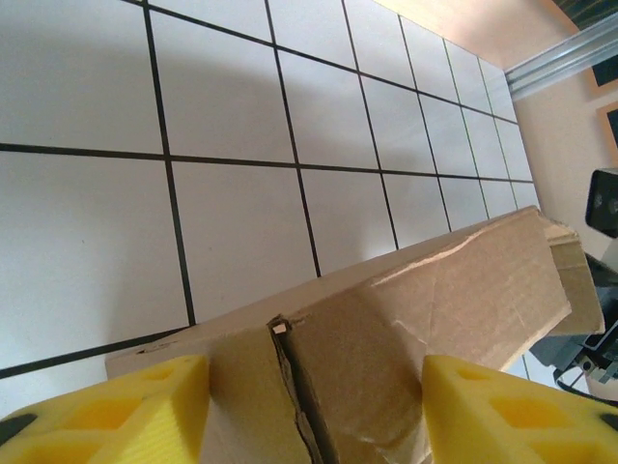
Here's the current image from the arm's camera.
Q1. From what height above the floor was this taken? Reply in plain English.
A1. It's 21.0 centimetres up.

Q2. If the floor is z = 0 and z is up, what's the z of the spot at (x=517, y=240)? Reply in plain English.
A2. Its height is 15.1 centimetres.

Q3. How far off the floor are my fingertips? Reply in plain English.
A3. The drop is 13.4 centimetres.

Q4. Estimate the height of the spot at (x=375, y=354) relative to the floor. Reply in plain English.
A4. Its height is 15.0 centimetres.

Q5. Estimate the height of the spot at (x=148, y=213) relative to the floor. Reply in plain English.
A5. It's 0.0 centimetres up.

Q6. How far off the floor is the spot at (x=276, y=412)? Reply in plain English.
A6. Its height is 14.0 centimetres.

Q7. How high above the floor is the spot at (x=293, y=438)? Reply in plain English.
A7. Its height is 14.3 centimetres.

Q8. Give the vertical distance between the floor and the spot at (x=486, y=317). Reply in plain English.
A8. It's 15.1 centimetres up.

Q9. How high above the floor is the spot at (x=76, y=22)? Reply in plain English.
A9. It's 0.0 centimetres up.

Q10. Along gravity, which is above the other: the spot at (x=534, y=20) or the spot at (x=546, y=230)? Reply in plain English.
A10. It's the spot at (x=546, y=230).

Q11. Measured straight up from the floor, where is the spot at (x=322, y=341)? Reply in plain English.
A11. Its height is 14.9 centimetres.

